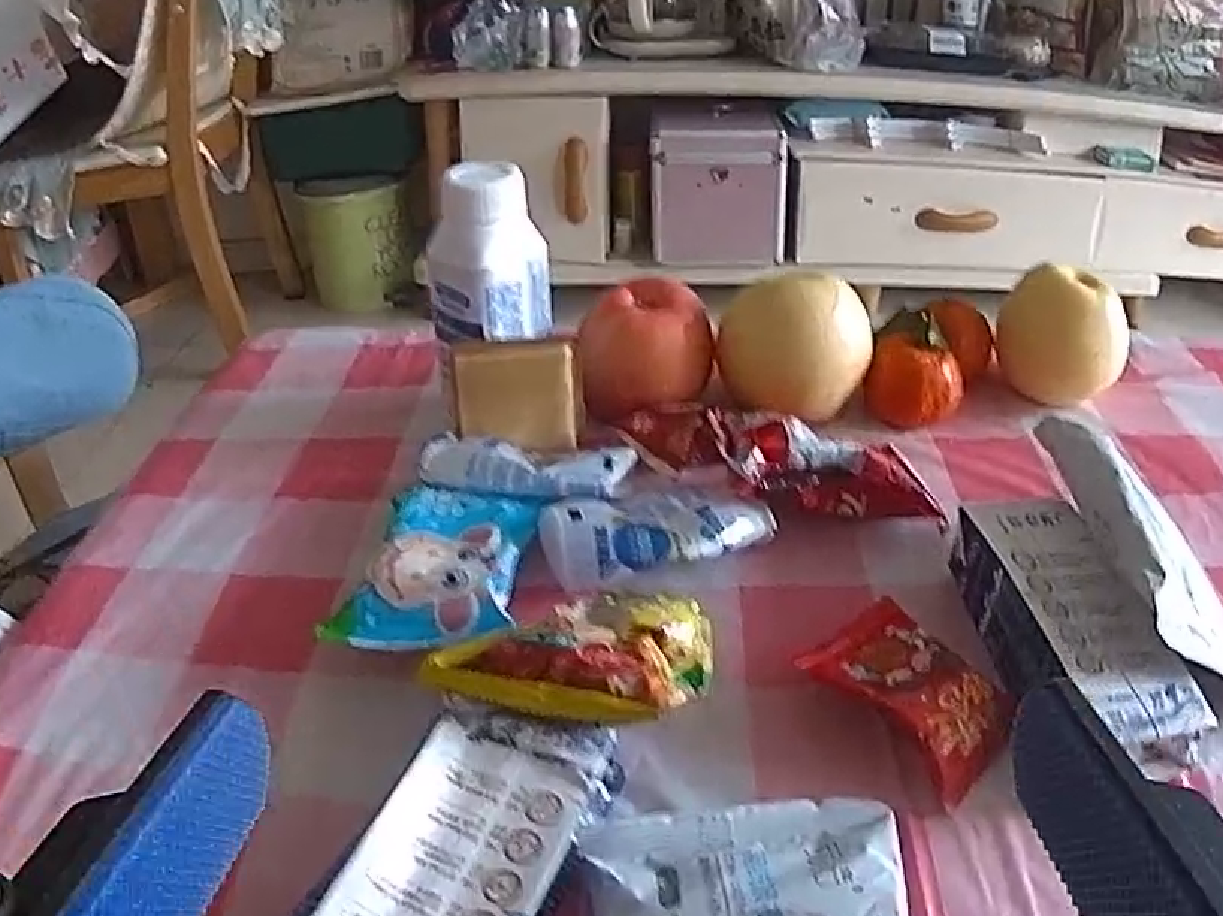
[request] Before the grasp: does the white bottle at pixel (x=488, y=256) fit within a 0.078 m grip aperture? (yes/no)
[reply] yes
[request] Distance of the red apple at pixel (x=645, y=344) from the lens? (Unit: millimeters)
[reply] roughly 450 mm
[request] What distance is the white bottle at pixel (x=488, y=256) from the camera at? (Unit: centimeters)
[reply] roughly 41.8 cm
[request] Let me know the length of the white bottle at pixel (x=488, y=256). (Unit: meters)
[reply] roughly 0.085 m
